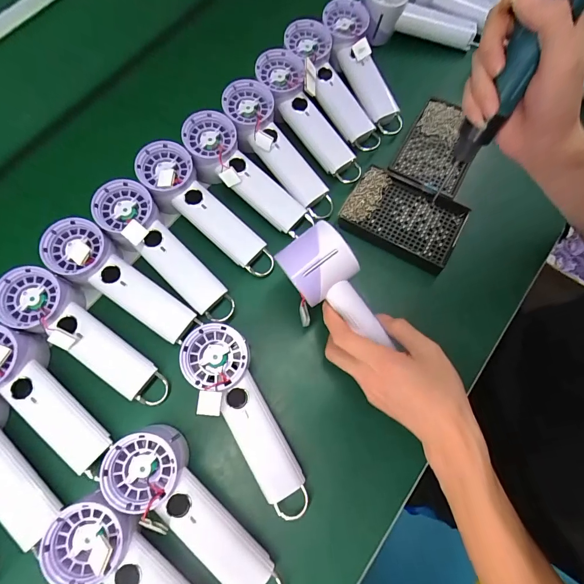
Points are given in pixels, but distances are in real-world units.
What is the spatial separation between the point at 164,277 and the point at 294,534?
29.8 cm

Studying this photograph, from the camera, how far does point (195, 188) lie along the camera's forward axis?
435mm

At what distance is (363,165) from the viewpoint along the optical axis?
497 mm

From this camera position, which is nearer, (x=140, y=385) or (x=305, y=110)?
(x=140, y=385)

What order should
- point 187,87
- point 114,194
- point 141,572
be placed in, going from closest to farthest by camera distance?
point 141,572
point 114,194
point 187,87

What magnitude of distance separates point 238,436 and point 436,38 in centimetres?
64.7

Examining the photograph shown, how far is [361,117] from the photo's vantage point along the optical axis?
1.615 ft

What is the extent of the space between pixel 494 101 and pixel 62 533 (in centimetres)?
50.1

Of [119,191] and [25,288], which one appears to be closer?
[25,288]

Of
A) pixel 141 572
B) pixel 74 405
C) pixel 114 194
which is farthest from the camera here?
pixel 114 194

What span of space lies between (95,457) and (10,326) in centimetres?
15.3

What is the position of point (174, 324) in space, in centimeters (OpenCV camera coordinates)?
(-12.9, 3.6, 39.9)

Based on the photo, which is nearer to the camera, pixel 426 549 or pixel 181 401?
pixel 181 401

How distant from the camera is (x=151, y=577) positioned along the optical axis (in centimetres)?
30.8

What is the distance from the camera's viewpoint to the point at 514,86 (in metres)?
0.29

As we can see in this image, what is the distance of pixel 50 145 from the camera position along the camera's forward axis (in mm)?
728

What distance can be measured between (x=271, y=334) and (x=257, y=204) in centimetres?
16.3

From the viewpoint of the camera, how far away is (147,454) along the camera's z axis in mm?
324

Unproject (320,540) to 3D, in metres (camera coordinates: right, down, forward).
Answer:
(0.027, 0.239, 0.349)

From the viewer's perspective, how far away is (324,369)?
40.5 centimetres

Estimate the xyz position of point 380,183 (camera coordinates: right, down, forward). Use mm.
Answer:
(112, -139, 463)

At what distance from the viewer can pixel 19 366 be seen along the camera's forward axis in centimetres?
35.8

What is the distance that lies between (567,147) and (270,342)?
328 mm
